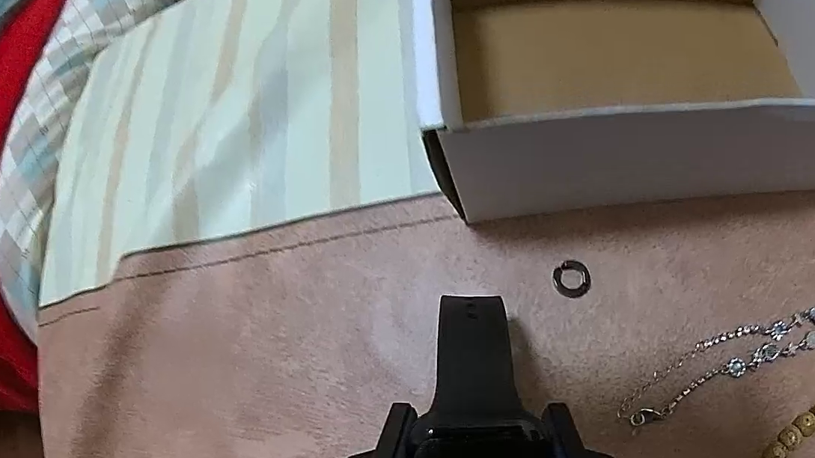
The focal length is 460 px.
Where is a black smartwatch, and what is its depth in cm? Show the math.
Position in the image: (480, 454)
Edges: (414, 423), (540, 423)
Span in pixels = 540 − 414 = 126 px
Physical span ≈ 2.9 cm
Distance from the camera = focal length × physical span ÷ span in pixels = 460 × 2.9 ÷ 126 = 10.6 cm
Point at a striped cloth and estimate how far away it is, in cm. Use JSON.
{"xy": [263, 103], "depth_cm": 19.0}
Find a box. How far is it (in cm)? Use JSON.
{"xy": [608, 42], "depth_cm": 18.4}
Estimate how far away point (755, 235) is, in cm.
16.2
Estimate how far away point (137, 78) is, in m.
0.219
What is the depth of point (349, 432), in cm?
16.3
